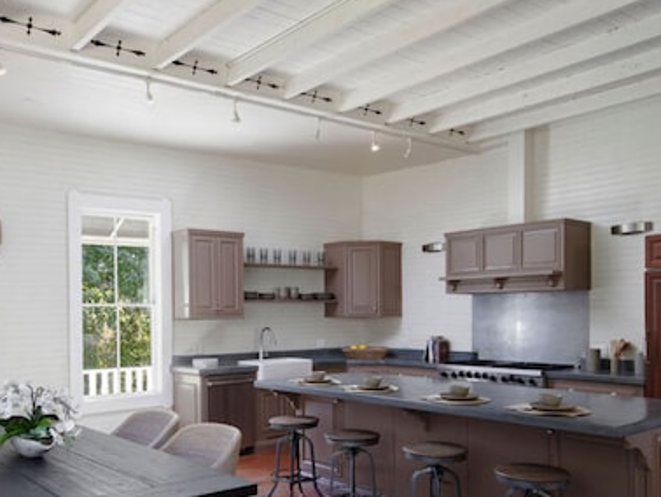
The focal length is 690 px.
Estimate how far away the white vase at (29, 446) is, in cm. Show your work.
Edge pixels: (10, 441), (50, 450)
Actual size ≈ 19.8 cm
Apparent size = √((50 - 10)² + (450 - 441)²) = 41 px
Distance from the camera = focal length · actual size / apparent size = 690 · 19.8 / 41 = 333.2 cm
